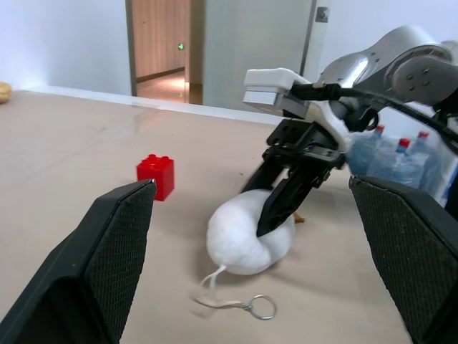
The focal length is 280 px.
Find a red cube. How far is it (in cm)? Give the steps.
Position in the image: (154, 168)
Opposite edges: (145, 159), (172, 188)
Apparent size = sqrt((172 - 145)**2 + (188 - 159)**2) = 40 px
Real size ~ 4.4 cm
Distance = focal length * real size / apparent size = 280 * 4.4 / 40 = 30.8 cm
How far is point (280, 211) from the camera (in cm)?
21.9
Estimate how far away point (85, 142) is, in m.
0.448
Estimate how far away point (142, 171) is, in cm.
28.9
